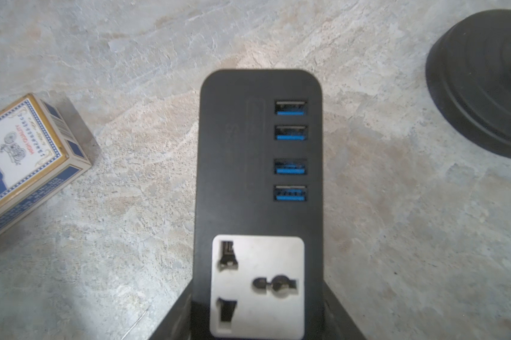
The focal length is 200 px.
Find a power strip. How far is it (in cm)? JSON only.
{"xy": [256, 154], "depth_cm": 7.3}
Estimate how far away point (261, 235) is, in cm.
6.9
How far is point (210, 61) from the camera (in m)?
0.170
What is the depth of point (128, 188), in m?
0.142
